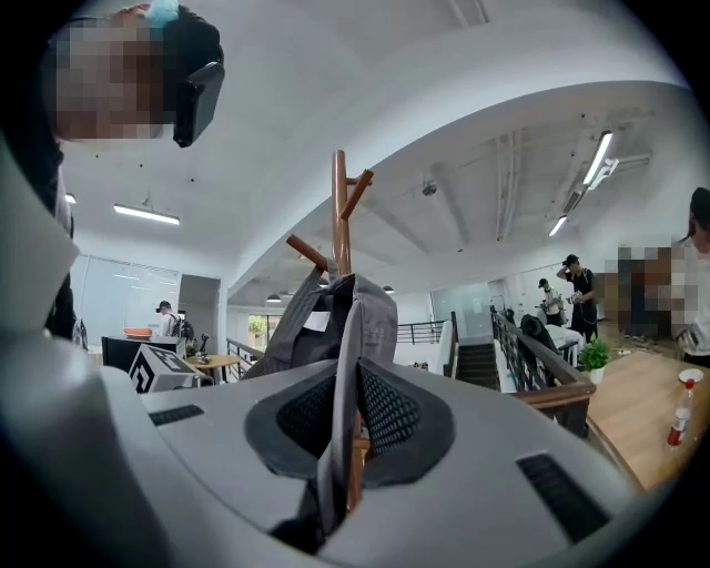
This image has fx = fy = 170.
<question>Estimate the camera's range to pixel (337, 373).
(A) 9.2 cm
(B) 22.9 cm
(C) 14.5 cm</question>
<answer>A</answer>
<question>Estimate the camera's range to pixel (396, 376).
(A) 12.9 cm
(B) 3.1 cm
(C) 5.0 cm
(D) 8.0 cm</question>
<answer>D</answer>
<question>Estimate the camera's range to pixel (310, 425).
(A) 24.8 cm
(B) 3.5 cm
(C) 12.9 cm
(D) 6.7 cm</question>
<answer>D</answer>
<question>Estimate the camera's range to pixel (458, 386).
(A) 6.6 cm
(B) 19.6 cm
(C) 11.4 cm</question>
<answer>A</answer>
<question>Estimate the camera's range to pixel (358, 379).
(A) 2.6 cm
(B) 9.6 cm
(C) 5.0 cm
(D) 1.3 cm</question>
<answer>B</answer>
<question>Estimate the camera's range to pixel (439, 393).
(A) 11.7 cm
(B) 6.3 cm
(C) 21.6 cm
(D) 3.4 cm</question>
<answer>B</answer>
